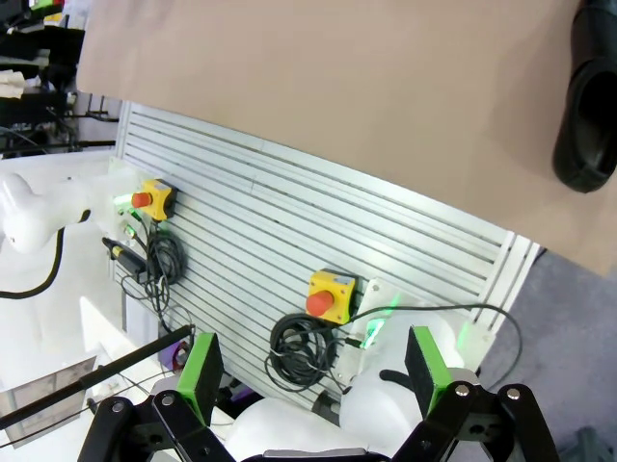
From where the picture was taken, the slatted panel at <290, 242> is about 68.1cm away.
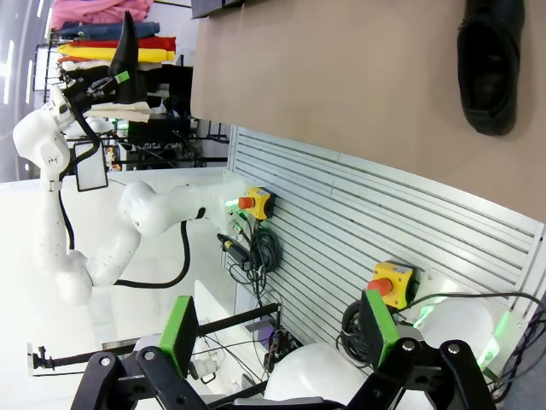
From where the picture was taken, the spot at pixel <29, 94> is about 275.6cm away.
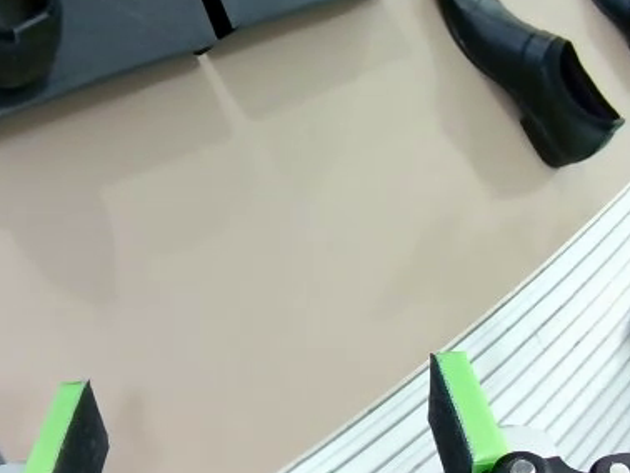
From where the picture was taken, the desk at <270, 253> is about 51.1cm away.
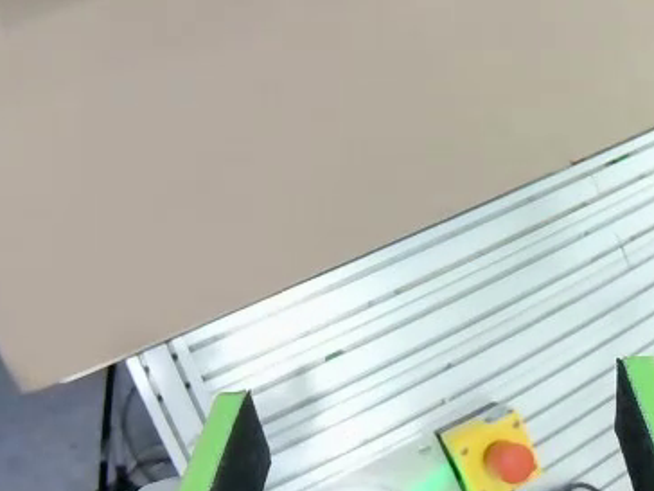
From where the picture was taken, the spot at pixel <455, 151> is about 52.0cm away.
